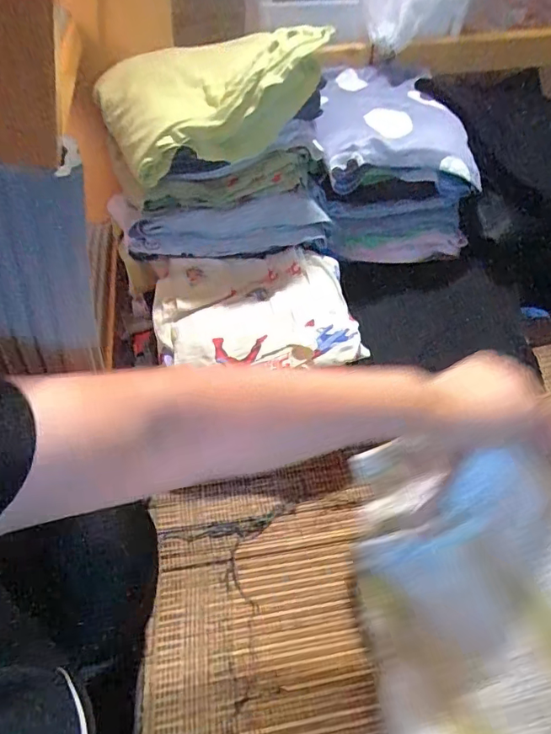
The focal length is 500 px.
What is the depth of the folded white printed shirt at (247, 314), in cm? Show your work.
Opposite edges: (153, 330), (358, 324)
Real size ~ 22.9 cm
Size in the image = sqrt((358 - 153)**2 + (330 - 324)**2) = 205 px
Depth = focal length * real size / size in the image = 500 * 22.9 / 205 = 55.9 cm
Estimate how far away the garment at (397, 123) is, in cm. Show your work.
Opposite edges: (315, 132), (467, 133)
Real size ~ 19.6 cm
Size in the image = sqrt((467 - 315)**2 + (133 - 132)**2) = 152 px
Depth = focal length * real size / size in the image = 500 * 19.6 / 152 = 64.5 cm
